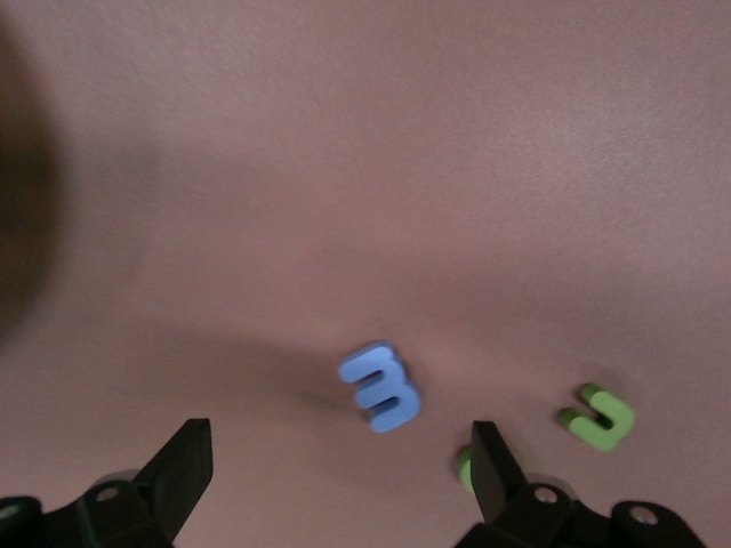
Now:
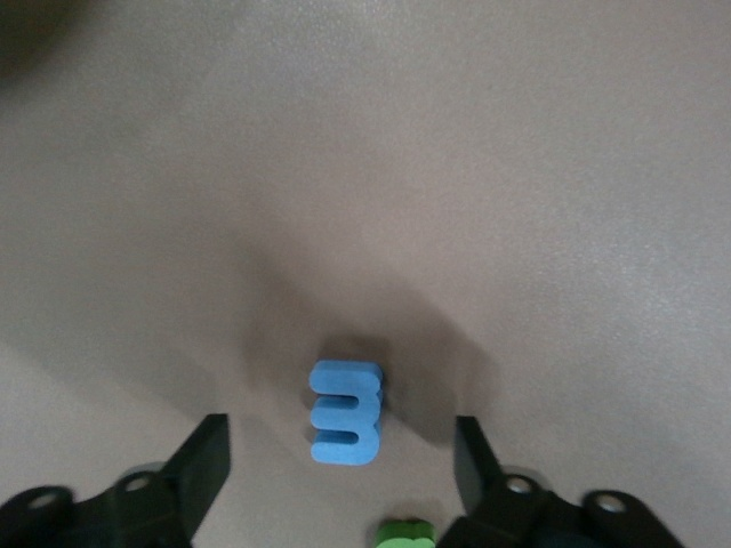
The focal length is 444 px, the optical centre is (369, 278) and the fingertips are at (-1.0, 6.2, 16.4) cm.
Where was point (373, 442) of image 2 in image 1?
[412, 395]
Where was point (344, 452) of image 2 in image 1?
[395, 415]
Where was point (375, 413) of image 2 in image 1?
[401, 374]
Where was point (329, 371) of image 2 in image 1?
[352, 361]
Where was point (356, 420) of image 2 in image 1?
[391, 387]
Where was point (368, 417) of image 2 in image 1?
[398, 379]
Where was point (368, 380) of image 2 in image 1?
[382, 354]
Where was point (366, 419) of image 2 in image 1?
[397, 382]
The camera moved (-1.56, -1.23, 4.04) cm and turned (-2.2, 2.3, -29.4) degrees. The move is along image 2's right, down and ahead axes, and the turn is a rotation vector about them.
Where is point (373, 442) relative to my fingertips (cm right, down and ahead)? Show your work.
Same point in image 1: (412, 395)
Lens distortion: small
Corrected for the turn = (412, 395) rotated by (2.2, -2.3, 29.4) degrees = (337, 379)
Parallax in y = 379 - 442 = -63 px
Pixels from centre = 379 - 278 = 101 px
Depth = (focal length * move down - pixels from centre * move ahead) / parallax = (444 * (-1.23) - 101 * 4.04) / (-63) = (-546.12 - 408.04) / (-63) = -954.16 / (-63) = 15.1 cm
Right of the camera = (x - centre x) * depth / focal length = (373 - 369) * 15.1 / 444 = 0.1 cm
Down from the camera = (y - centre y) * depth / focal length = (442 - 278) * 15.1 / 444 = 5.6 cm
From the fingertips = (right, down, depth) - fingertips = (0.1, 5.6, 15.1) - (-1.0, 6.2, 16.4) = (1.1, -0.6, -1.3) cm
Would the fingertips close on that exact spot? yes
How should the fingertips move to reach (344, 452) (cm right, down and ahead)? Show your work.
Same point in image 1: (395, 415)
Lens distortion: small
Corrected for the turn = (395, 415) rotated by (2.2, -2.3, 29.4) degrees = (312, 388)
Parallax in y = 388 - 452 = -64 px
Pixels from centre = 388 - 278 = 110 px
Depth = (focal length * move down - pixels from centre * move ahead) / parallax = (444 * (-1.23) - 110 * 4.04) / (-64) = (-546.12 - 444.4) / (-64) = -990.52 / (-64) = 15.5 cm
Right of the camera = (x - centre x) * depth / focal length = (344 - 369) * 15.5 / 444 = -0.9 cm
Down from the camera = (y - centre y) * depth / focal length = (452 - 278) * 15.5 / 444 = 6.1 cm
From the fingertips = (right, down, depth) - fingertips = (-0.9, 6.1, 15.5) - (-1.0, 6.2, 16.4) = (0.1, -0.1, -0.9) cm
Would the fingertips close on that exact spot? yes
